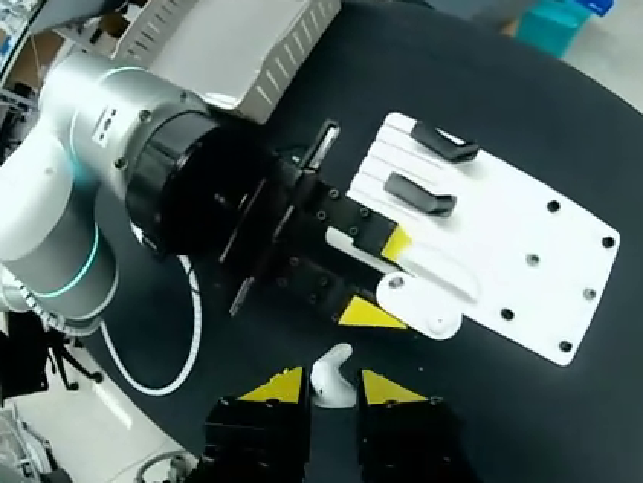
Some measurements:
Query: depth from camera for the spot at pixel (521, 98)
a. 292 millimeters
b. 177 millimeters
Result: a. 292 millimeters
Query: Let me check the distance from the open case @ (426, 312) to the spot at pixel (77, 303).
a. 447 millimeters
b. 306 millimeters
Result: b. 306 millimeters
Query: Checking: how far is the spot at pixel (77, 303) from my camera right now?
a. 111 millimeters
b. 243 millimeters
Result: b. 243 millimeters
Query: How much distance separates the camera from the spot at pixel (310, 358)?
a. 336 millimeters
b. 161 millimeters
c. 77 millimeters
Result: a. 336 millimeters
